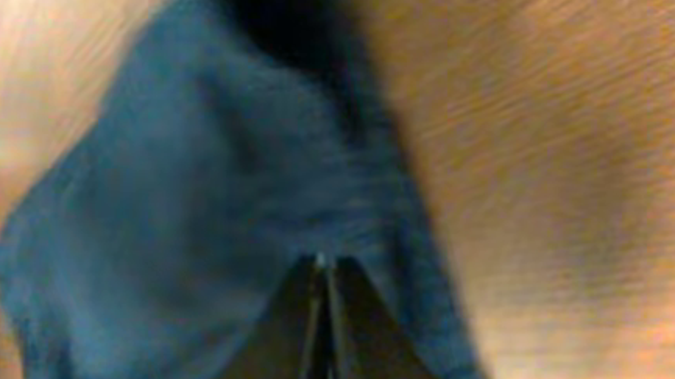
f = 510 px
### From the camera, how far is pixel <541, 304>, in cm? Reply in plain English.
Somewhere near 12.5 cm.

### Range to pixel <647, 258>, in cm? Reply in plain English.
10.6 cm, roughly.

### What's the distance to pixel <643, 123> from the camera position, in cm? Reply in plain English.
Close to 10.2 cm.

